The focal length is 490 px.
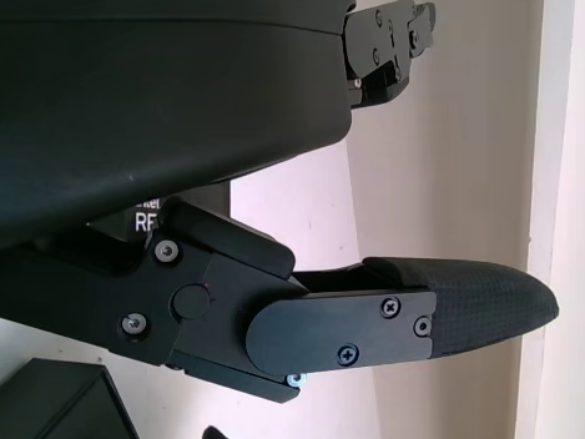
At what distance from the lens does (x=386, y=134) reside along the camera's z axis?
47.3 centimetres

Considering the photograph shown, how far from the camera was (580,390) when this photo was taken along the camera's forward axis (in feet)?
1.657

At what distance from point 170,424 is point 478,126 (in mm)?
355

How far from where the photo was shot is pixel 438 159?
463 millimetres

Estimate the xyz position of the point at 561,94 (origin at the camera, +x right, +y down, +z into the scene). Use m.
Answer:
(0.207, -0.096, 0.373)

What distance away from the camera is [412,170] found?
478 mm

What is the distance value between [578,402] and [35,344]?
1.803ft

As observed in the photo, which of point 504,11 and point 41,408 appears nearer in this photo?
point 41,408

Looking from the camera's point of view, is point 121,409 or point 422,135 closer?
point 121,409

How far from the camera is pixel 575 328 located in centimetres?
47.8

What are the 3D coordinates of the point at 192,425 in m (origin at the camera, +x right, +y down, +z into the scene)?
(-0.051, 0.105, 0.245)

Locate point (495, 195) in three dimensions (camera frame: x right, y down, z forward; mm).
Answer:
(191, -23, 455)

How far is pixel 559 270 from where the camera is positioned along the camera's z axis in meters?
0.460

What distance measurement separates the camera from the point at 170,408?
0.230 metres

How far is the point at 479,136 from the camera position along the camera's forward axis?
43.9cm

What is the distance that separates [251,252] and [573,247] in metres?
0.454

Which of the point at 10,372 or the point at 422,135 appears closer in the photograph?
the point at 10,372

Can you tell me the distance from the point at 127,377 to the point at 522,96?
37.5cm

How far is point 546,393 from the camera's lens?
522 millimetres

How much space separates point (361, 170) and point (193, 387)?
0.309 m

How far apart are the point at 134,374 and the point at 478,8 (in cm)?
37.3
